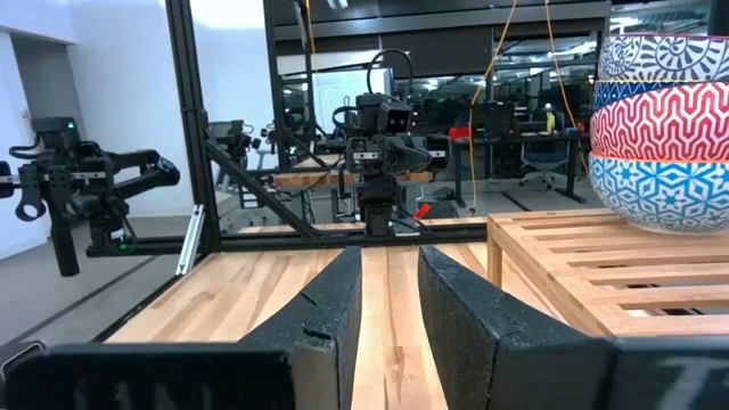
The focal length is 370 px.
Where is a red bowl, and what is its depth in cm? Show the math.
Location: (666, 124)
Edge pixels: (659, 90), (659, 160)
Size in pixels = 160 - 90 = 70 px
True size ≈ 4.4 cm
Distance from the camera = focal length · true size / size in pixels = 370 · 4.4 / 70 = 23.3 cm
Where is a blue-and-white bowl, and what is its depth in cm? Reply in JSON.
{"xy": [669, 195], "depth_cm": 24.4}
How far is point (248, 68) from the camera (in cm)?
404.8
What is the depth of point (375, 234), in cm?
78.5
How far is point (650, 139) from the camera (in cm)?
24.1
